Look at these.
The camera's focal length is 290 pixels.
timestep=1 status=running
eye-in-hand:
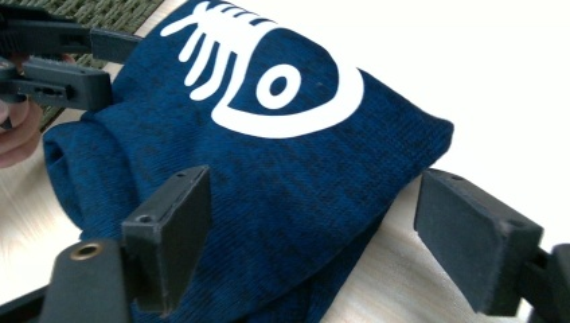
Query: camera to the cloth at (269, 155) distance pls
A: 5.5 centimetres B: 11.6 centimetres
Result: B
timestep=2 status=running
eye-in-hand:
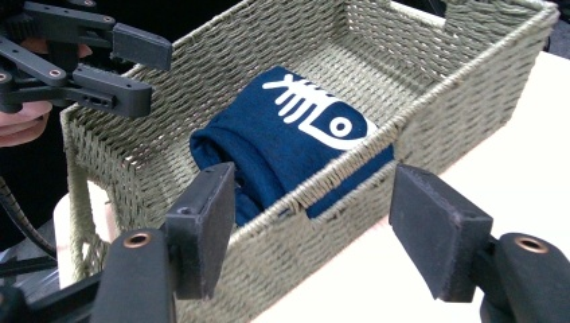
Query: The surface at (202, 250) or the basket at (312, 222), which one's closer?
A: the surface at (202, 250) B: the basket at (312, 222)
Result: A
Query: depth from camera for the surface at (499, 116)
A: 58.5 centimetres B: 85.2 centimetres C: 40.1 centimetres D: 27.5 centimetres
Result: D
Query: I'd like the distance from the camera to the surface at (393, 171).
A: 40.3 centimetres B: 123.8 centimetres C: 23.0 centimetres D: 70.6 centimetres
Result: C
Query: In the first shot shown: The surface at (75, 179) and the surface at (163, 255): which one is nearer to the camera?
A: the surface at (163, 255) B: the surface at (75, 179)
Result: A
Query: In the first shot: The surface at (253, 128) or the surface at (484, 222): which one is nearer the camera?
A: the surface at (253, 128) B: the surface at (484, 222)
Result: B
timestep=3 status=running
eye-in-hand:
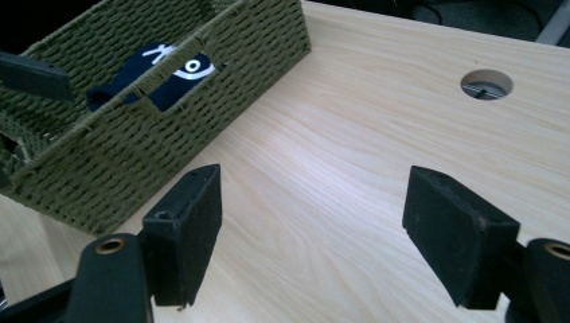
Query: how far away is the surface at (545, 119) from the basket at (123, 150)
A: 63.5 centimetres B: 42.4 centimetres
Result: B
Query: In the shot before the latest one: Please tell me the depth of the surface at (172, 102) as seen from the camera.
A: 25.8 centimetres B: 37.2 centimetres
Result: B
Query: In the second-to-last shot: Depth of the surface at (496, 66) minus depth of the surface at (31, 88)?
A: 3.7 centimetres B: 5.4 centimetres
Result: B
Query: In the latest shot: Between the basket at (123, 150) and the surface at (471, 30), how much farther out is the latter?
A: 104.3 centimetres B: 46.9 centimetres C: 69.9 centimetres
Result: A
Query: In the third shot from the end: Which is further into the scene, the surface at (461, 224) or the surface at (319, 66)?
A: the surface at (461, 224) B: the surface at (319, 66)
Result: B
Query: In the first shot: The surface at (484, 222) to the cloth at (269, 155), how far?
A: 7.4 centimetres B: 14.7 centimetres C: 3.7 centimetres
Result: A
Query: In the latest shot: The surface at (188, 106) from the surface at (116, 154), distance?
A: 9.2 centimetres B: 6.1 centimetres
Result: A
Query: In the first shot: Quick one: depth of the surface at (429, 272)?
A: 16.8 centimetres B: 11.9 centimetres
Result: B
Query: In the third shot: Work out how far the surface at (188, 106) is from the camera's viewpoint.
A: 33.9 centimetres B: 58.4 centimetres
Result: A
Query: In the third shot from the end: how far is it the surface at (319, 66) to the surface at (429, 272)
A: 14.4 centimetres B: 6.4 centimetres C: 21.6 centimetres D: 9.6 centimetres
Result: D
